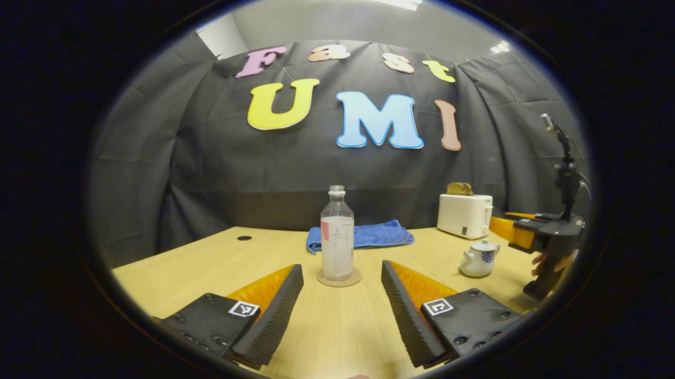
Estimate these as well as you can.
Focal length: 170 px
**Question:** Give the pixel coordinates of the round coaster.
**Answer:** (339,279)

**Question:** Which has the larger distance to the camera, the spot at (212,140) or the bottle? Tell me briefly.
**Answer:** The spot at (212,140).

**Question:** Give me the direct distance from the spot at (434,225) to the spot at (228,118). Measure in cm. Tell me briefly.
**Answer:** Roughly 113.4 centimetres.

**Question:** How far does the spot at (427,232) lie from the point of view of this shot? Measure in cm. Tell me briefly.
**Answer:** I'd estimate 59.4 centimetres.

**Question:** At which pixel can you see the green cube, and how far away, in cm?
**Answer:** I can't answer that: there isn't a green cube in the photo.

